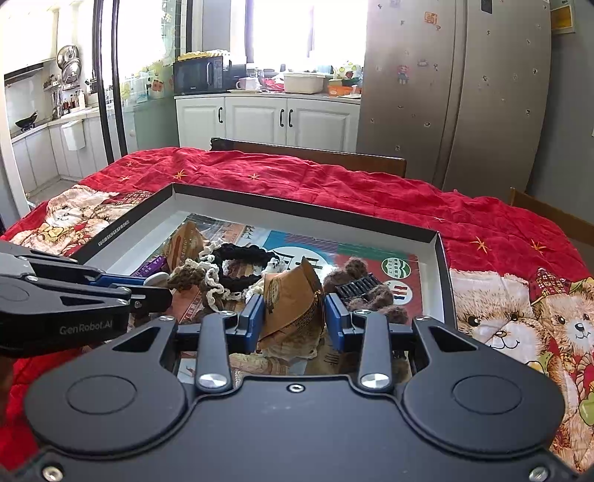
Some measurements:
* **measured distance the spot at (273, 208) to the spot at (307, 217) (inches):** 1.5
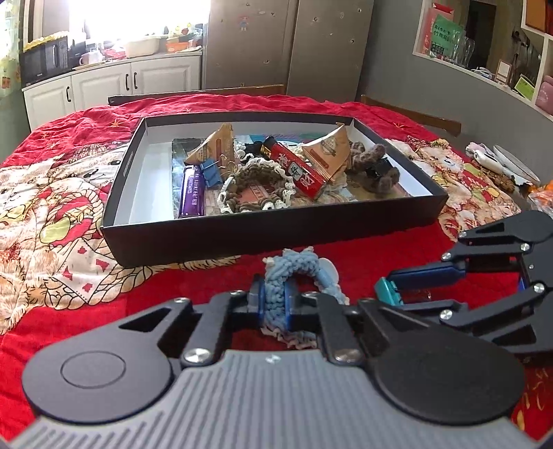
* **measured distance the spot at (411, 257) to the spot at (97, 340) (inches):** 9.3
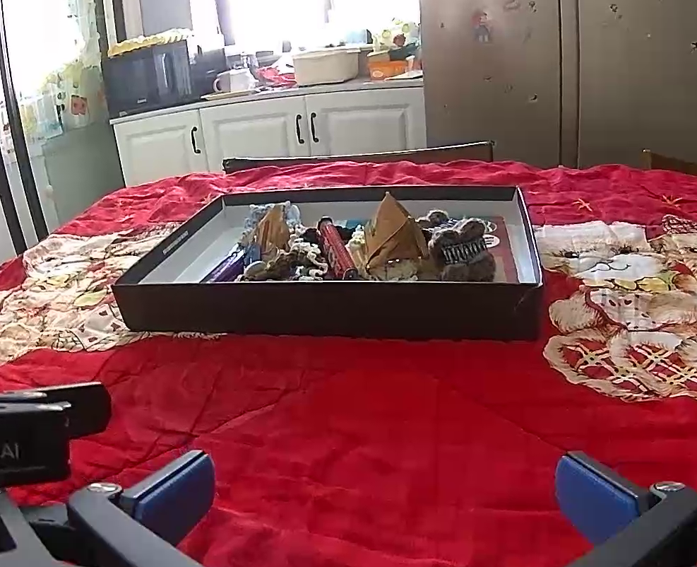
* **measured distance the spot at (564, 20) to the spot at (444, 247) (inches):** 48.4
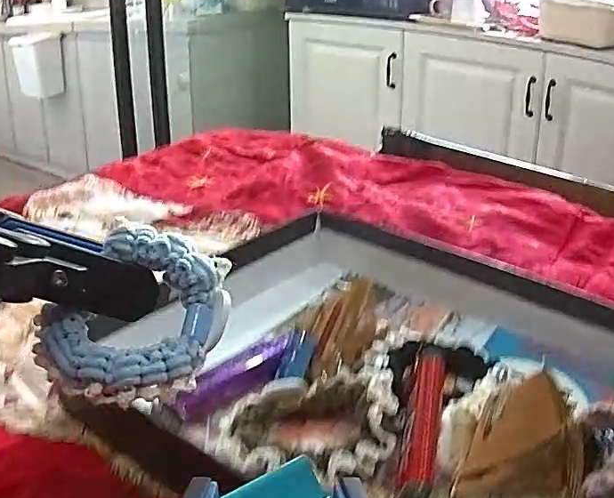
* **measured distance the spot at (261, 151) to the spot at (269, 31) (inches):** 68.8
